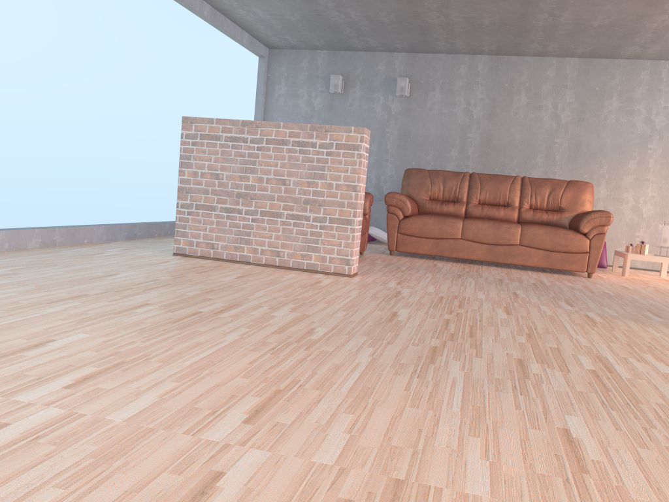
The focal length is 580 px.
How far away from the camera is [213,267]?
400 cm

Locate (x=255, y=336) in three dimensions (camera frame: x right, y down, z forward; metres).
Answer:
(-0.31, 0.34, 2.26)

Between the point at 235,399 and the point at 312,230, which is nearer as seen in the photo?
the point at 235,399

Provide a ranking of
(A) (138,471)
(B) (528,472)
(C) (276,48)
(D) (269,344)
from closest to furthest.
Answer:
(A) (138,471) < (B) (528,472) < (D) (269,344) < (C) (276,48)

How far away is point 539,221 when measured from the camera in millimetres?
6143

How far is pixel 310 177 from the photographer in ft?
13.6

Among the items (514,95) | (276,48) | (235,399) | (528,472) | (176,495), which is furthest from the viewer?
(276,48)

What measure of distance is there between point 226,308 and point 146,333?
594mm

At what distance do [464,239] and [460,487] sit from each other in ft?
15.6

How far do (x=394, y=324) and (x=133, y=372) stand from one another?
4.35 feet

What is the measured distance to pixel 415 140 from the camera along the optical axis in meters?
7.54

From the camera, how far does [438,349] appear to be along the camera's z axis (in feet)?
7.63

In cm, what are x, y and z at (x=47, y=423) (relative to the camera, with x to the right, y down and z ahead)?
(-66, 40, 133)

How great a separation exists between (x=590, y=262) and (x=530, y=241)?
1.89 ft

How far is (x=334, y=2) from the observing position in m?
5.77

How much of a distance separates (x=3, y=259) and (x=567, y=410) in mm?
3314

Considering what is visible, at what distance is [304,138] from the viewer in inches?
163

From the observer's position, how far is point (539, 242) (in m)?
5.59

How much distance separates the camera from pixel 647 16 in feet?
17.6

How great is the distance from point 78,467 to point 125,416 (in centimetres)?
26

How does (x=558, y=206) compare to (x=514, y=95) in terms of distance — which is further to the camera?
(x=514, y=95)

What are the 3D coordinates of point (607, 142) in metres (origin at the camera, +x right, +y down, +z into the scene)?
(3.29, -1.31, 6.99)

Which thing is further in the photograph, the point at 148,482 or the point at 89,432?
the point at 89,432
